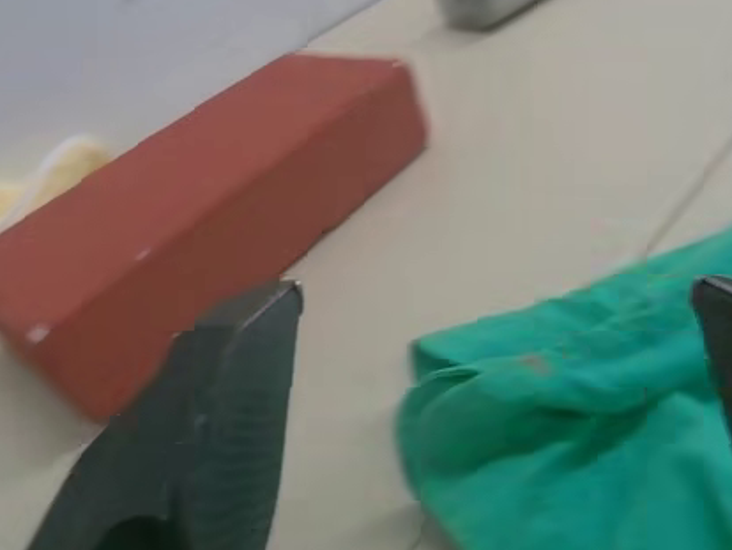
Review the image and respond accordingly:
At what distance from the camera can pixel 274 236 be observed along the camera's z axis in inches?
13.70

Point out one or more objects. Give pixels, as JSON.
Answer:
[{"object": "shorts", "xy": [704, 441]}]

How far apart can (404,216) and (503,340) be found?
15.1 centimetres

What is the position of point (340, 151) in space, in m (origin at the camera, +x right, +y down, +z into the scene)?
(-0.013, -0.065, 0.368)

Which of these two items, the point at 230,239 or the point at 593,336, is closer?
the point at 593,336

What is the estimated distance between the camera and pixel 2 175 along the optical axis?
0.489 meters

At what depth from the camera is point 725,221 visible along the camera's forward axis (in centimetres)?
27.8

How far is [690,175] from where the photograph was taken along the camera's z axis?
12.32 inches

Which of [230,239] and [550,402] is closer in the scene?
[550,402]

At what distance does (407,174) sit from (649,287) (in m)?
0.203

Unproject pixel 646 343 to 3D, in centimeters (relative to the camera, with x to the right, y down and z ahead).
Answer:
(8.2, 2.0, 20.1)

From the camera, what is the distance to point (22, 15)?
47.5cm

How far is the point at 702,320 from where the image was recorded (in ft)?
0.321

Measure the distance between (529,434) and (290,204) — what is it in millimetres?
191

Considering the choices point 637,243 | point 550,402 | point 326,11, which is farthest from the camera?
point 326,11

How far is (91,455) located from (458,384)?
0.488 feet

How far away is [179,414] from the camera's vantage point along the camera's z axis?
0.068 m

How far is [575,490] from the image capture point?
0.189 m
